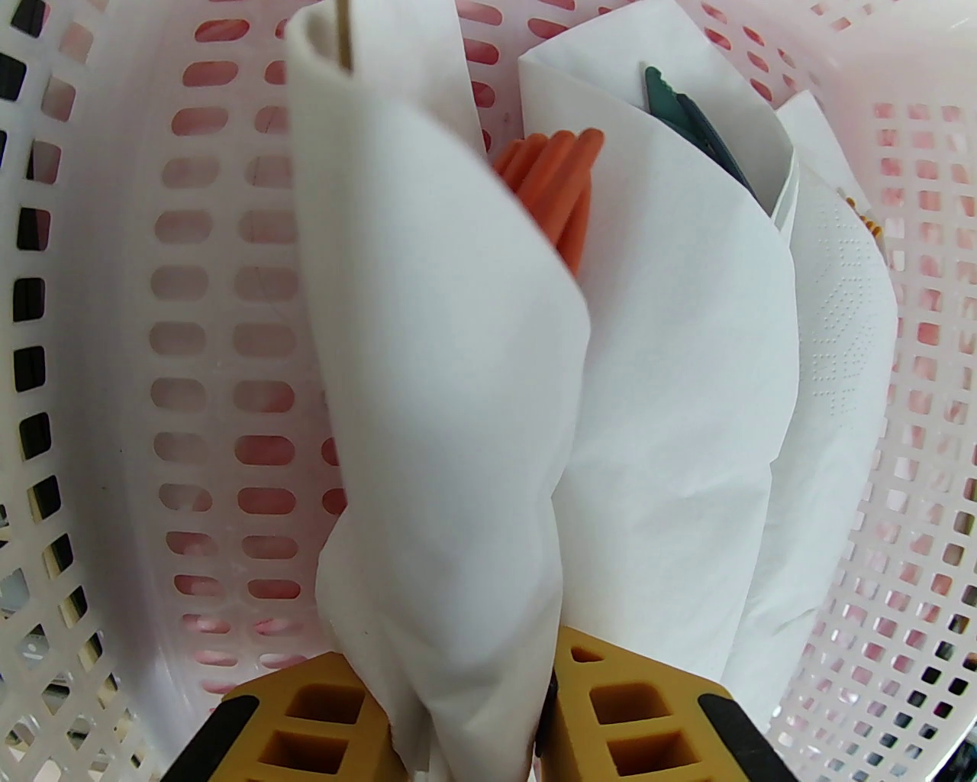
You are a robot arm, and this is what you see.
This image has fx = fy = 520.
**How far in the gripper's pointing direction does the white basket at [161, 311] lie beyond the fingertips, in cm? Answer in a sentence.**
The axial distance from the jaws to the white basket at [161, 311] is 1.1cm.

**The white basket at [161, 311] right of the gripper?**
no

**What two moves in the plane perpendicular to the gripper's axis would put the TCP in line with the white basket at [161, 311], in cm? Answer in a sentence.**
The in-plane displacement from the gripper axis to the white basket at [161, 311] amounts to 4.6cm to the left and 6.2cm up.

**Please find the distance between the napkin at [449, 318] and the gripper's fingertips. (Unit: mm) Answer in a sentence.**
The napkin at [449, 318] lies roughly 69mm from the fingertips.

